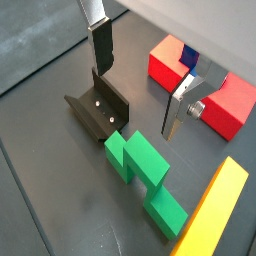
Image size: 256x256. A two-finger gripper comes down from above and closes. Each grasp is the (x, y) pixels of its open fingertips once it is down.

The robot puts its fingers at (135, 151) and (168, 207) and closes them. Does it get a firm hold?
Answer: No

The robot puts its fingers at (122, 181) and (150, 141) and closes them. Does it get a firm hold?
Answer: Yes

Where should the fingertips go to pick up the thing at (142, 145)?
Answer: [[126, 190], [166, 155]]

